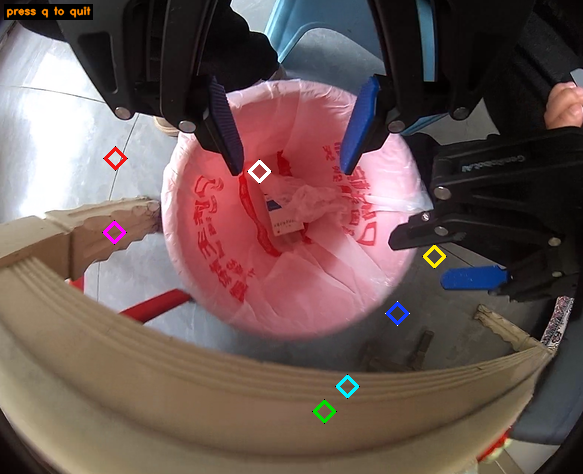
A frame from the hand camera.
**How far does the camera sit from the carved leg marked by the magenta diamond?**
about 25.9 cm

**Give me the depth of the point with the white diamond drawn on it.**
about 40.0 cm

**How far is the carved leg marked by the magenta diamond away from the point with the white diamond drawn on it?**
about 27.0 cm

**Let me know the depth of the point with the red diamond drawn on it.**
about 38.6 cm

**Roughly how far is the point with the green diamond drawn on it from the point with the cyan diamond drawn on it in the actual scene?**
about 4.5 cm

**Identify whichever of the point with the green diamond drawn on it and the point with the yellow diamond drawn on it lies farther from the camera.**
the point with the yellow diamond drawn on it

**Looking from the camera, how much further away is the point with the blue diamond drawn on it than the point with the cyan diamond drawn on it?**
about 45.1 cm

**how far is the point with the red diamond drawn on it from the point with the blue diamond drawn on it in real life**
about 84.3 cm

